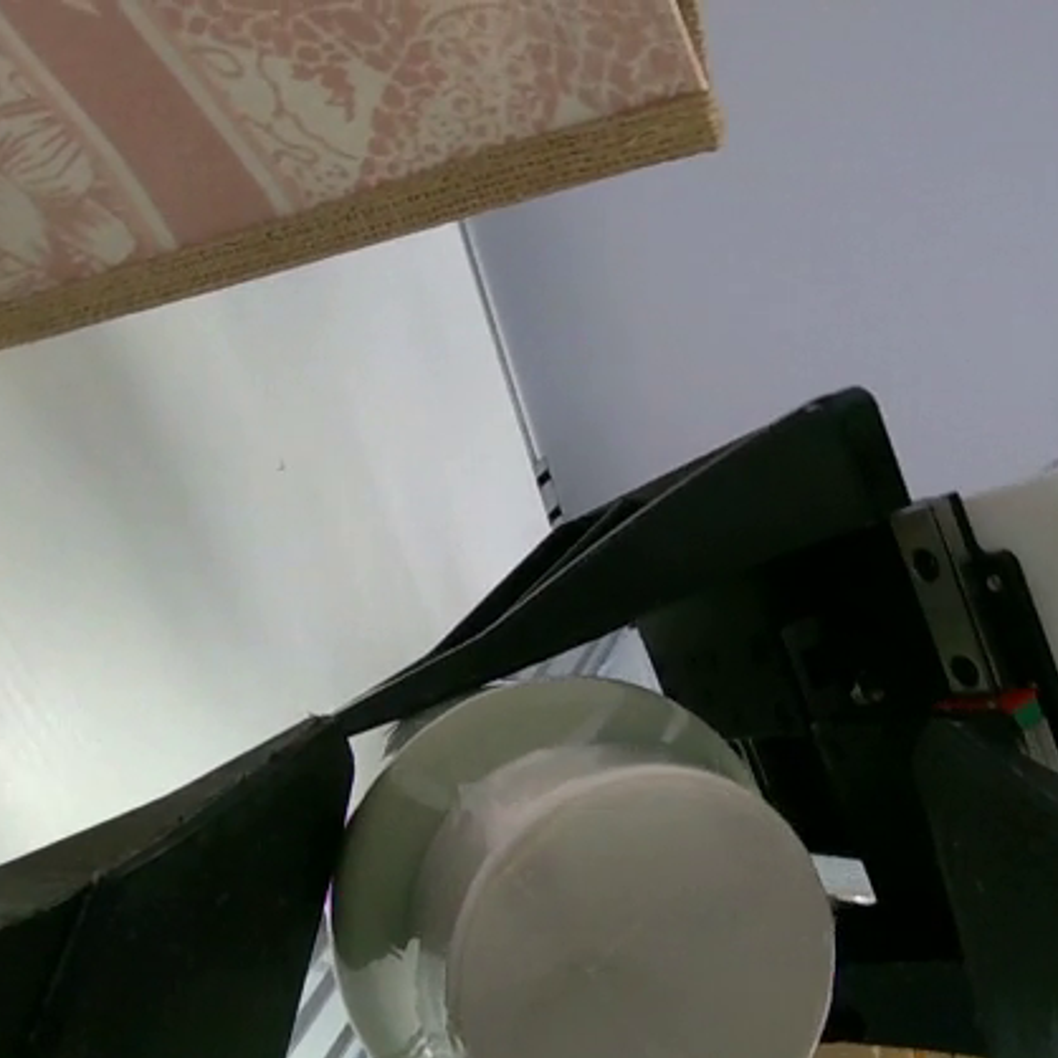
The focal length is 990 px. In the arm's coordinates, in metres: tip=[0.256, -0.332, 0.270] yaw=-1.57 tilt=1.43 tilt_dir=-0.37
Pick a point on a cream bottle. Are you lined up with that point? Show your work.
Cream bottle: pixel (601, 963)
Where the gripper would land, going straight down: (639, 744)
Error right in the image ~ -0.025 m
Error up in the image ~ -0.030 m
Image right, in the arm's axes = (cos(yaw), sin(yaw)) = (cos(-1.57), sin(-1.57)) = (0.001, -1.000)
Image up, in the arm's axes = (-sin(yaw), cos(yaw)) = (1.000, 0.001)
Move = error right * image right + error up * image up = -0.025 * (0.001, -1.000) + (-0.030) * (1.000, 0.001) = (-0.030, 0.025) m
Goal = tip + move = (0.256, -0.332) + (-0.030, 0.025) = (0.226, -0.307) m
Length of the move = sqrt((-0.030)**2 + 0.025**2) = 0.039 m
Lined up (within 0.02 m)? 0.039 >= 0.02, so no
